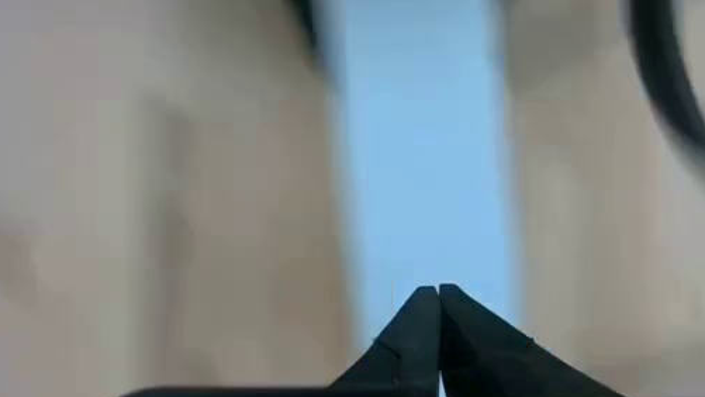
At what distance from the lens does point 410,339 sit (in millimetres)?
73

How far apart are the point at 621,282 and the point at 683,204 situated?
0.046 meters

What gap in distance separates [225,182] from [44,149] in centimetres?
6.8

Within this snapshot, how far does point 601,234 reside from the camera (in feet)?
0.627

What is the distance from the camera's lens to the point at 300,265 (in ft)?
0.605

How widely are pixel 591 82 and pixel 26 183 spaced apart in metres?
0.233

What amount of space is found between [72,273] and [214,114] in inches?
3.17

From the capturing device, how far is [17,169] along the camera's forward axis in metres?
0.184

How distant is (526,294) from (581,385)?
13.8 centimetres

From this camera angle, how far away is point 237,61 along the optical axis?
0.623ft

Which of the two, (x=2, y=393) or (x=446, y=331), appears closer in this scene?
(x=446, y=331)

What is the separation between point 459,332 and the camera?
7.9 cm

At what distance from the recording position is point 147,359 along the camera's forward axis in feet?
0.582

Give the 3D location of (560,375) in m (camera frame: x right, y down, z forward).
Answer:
(0.029, 0.025, 0.060)

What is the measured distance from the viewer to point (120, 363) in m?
0.177

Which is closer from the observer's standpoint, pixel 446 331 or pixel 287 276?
pixel 446 331

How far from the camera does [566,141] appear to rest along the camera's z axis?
0.193 metres

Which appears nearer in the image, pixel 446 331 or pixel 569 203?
pixel 446 331

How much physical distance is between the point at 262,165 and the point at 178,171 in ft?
0.106

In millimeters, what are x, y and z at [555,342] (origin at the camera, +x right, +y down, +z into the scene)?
(87, 62, 187)

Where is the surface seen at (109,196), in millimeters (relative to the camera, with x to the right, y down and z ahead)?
(-93, -1, 184)
